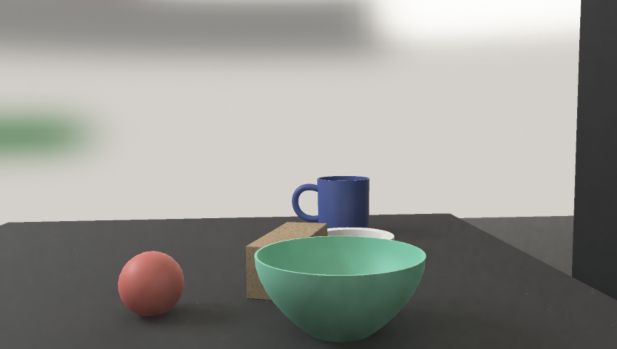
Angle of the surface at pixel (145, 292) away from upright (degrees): 0
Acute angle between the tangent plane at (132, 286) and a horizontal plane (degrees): 78
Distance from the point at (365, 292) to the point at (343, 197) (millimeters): 403
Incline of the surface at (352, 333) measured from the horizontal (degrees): 44
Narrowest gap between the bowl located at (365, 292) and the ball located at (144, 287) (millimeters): 72
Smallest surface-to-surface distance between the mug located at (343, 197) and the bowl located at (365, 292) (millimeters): 278
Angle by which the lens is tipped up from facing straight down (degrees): 85
